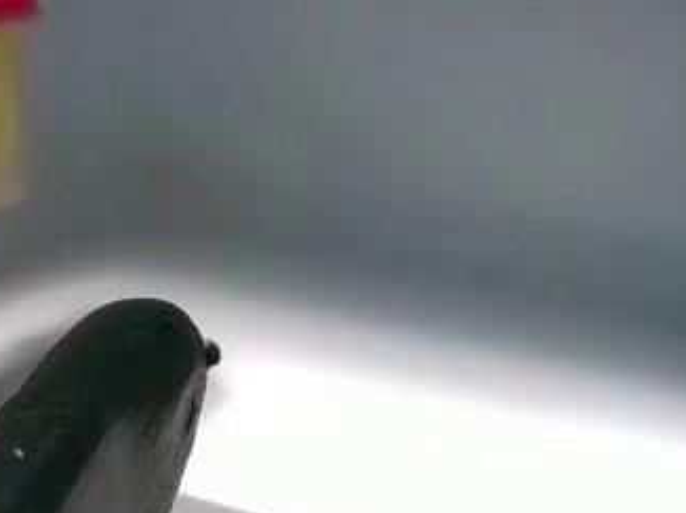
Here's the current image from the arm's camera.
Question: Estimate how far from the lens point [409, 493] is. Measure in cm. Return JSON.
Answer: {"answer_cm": 26.7}

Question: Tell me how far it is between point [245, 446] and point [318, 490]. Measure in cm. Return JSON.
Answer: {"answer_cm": 3.0}

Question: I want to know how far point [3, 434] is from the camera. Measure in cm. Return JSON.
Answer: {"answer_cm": 7.0}

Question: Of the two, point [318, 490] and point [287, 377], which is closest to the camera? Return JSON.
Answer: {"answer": "point [318, 490]"}

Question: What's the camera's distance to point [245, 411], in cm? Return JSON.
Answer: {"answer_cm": 29.4}

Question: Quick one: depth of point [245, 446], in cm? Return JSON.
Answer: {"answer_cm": 27.9}

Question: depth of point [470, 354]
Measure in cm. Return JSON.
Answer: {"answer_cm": 33.4}

